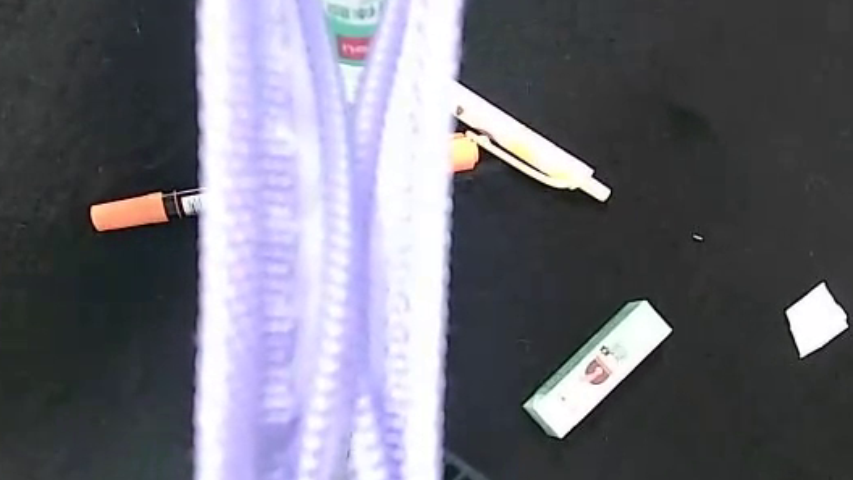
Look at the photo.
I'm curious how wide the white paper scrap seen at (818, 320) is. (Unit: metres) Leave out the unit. 0.024
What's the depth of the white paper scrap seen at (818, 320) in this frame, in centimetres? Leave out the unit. 29.7
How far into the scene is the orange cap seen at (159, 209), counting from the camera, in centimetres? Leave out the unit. 27.2
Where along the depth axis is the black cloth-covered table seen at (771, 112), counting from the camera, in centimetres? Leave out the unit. 29.6
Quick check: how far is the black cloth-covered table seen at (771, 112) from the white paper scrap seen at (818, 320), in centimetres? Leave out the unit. 8.6
